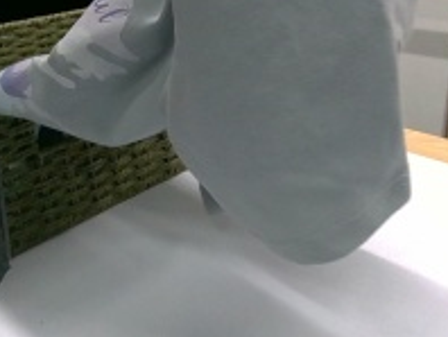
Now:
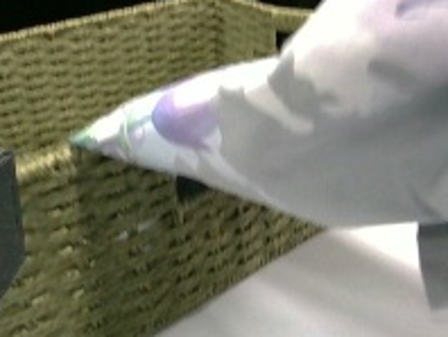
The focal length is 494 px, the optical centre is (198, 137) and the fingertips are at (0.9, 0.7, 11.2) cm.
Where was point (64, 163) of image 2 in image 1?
out of view
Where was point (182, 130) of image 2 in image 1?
[14, 86]
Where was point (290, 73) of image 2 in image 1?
[55, 51]
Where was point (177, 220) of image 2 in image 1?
[39, 162]
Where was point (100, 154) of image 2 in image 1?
out of view
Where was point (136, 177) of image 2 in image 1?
[5, 128]
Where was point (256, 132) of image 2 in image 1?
[46, 86]
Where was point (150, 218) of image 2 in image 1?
[18, 159]
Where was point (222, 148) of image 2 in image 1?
[33, 96]
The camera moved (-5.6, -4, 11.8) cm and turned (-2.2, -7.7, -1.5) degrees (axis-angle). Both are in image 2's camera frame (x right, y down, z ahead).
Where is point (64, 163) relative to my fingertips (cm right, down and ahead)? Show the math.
Match in image 1: out of view, so can't triangulate
Depth by eye: about 20.6 cm
Right of the camera = (x - centre x) * depth / focal length = (64 - 198) * 20.6 / 494 = -5.6 cm
Down from the camera = (y - centre y) * depth / focal length = (163 - 137) * 20.6 / 494 = 1.1 cm
From the fingertips = (right, down, depth) - fingertips = (-5.6, 1.1, 20.6) - (0.9, 0.7, 11.2) = (-6.5, 0.4, 9.4) cm
Between the fingers? no
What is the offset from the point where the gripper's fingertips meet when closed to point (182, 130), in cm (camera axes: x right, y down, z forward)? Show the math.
Match in image 1: (14, 86)
Lens distortion: small
Corrected for the turn = (14, 86) rotated by (2.2, 7.7, 1.5) degrees = (87, 65)
Disparity in x = 87 - 182 = -95 px
Pixels from centre = 87 - 198 = -111 px
Depth = (focal length * move right - pixels from centre * move ahead) / disparity = (494 * (-5.6) - (-111) * 11.8) / (-95) = (-2766.4 - (-1309.8)) / (-95) = -1456.6 / (-95) = 15.3 cm
Right of the camera = (x - centre x) * depth / focal length = (182 - 198) * 15.3 / 494 = -0.5 cm
Down from the camera = (y - centre y) * depth / focal length = (130 - 137) * 15.3 / 494 = -0.2 cm
From the fingertips = (right, down, depth) - fingertips = (-0.5, -0.2, 15.3) - (0.9, 0.7, 11.2) = (-1.4, -0.9, 4.1) cm
Between the fingers? no
